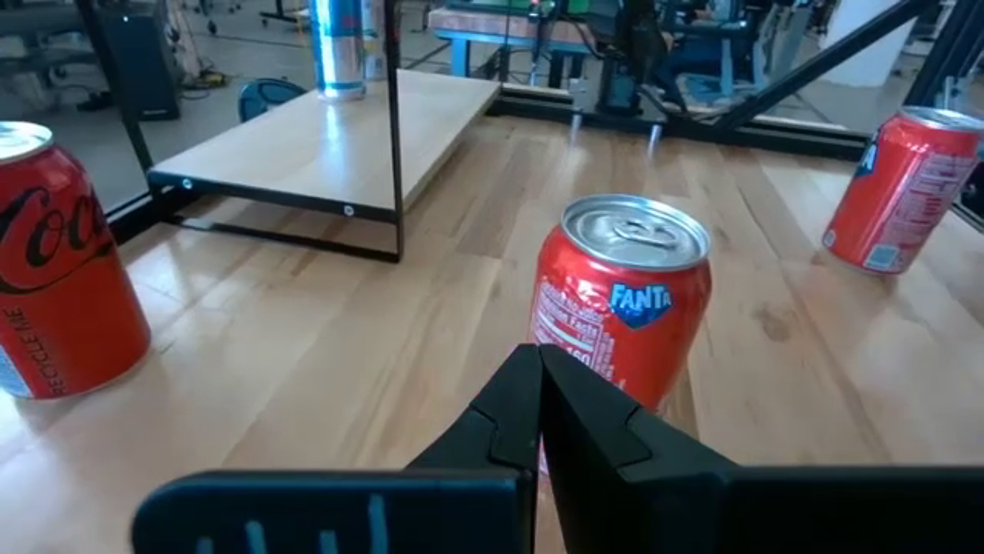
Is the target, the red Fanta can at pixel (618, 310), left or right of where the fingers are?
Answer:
right
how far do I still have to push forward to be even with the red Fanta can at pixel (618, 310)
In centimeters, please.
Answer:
roughly 5.5 centimeters
